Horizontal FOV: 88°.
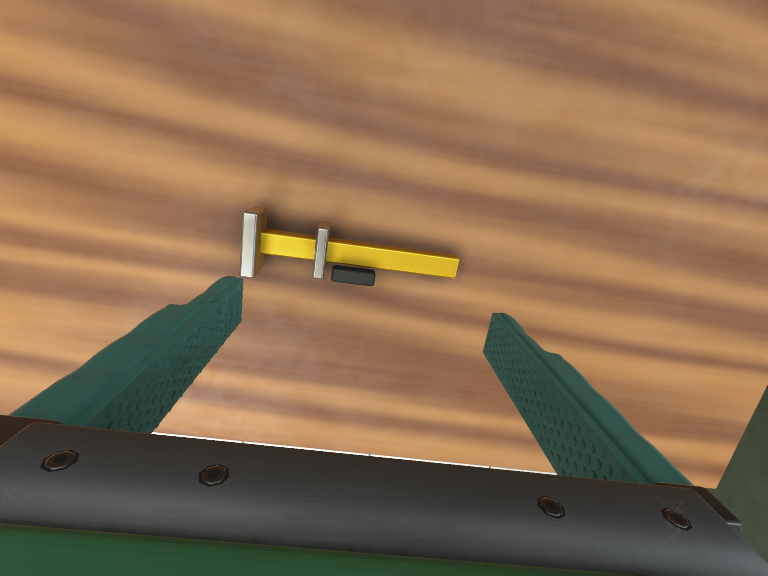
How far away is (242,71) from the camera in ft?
0.838

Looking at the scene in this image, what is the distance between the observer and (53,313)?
29.9cm

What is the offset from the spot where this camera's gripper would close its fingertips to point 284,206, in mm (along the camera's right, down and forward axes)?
(-63, -73, 74)

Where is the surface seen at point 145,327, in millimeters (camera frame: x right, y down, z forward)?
(-80, 13, 132)

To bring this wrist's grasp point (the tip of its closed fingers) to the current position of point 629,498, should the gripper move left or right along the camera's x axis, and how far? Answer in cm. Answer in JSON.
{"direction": "right", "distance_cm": 5.5}

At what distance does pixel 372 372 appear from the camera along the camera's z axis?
324 mm

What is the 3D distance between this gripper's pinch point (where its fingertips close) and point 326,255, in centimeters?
8.2

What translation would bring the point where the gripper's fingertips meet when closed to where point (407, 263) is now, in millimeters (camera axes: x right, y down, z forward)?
(25, -32, 74)

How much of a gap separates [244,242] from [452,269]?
5.65 inches

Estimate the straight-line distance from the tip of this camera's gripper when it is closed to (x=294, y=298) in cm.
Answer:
11.3

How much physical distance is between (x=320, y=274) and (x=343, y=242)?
1.09 inches

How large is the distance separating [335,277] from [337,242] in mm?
25

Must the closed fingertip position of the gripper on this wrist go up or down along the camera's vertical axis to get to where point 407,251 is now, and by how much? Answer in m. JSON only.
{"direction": "up", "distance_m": 0.041}

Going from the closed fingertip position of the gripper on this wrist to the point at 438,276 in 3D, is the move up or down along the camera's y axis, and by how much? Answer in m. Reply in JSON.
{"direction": "up", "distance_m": 0.023}

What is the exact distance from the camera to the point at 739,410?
1.147ft

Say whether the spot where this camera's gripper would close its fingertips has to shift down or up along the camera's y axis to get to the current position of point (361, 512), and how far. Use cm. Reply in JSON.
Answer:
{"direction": "down", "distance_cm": 2.1}

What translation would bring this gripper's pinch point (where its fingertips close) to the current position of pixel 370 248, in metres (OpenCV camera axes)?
(-0.001, -0.043, 0.069)

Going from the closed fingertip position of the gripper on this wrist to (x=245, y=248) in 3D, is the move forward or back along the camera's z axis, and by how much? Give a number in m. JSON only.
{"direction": "forward", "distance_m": 0.048}

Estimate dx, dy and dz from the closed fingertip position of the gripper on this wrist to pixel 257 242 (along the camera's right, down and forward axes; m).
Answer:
(-0.074, -0.045, 0.051)

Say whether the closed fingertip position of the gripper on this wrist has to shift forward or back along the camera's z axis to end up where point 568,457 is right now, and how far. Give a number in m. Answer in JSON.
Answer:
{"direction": "back", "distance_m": 0.082}
